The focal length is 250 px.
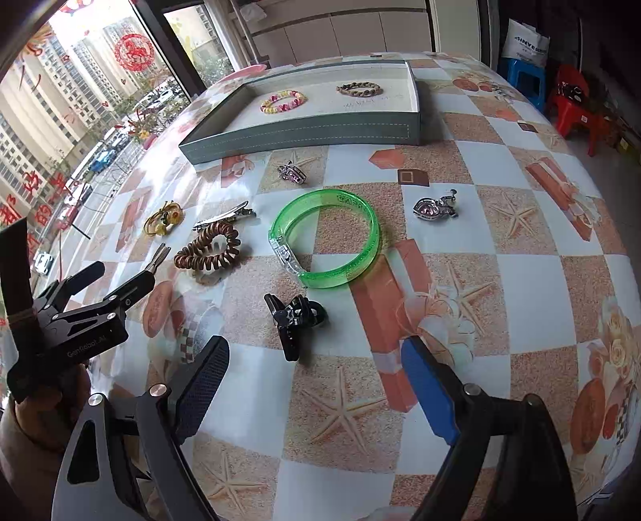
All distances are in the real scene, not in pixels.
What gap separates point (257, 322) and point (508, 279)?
166 millimetres

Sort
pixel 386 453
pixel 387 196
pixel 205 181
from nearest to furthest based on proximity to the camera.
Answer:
1. pixel 386 453
2. pixel 387 196
3. pixel 205 181

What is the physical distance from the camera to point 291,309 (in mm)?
133

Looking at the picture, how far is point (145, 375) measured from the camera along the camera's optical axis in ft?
0.52

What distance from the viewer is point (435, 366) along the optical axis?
0.279 feet

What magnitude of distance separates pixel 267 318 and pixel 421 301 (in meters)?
0.10

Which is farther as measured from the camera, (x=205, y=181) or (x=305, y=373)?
(x=205, y=181)

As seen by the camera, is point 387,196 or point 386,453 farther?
point 387,196

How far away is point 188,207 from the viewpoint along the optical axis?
23.9cm

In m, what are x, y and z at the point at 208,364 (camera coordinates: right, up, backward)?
(-0.044, -0.038, -0.091)

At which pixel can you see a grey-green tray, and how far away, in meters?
(304,136), 0.217 meters

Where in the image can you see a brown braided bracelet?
(359,89)

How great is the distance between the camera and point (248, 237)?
192mm

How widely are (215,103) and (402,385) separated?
577 millimetres

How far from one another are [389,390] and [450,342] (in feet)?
0.14

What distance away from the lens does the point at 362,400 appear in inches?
4.59

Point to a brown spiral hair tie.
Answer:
(207,250)

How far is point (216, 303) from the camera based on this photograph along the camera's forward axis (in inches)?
6.69

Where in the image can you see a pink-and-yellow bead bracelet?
[282,101]

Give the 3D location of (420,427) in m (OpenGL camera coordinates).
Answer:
(0.055, -0.080, -0.101)

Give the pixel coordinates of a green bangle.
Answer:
(327, 238)

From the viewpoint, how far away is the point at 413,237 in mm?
153
